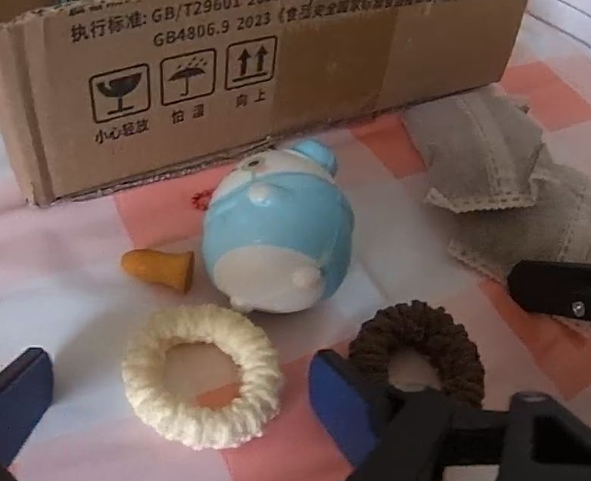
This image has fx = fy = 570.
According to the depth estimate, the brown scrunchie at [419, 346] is 16 cm from the camera.
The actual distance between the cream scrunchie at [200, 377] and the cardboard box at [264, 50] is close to 11 cm.
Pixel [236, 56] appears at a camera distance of 18 cm.
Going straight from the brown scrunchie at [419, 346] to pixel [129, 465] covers 9 cm.
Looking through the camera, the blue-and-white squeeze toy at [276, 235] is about 15 cm away.
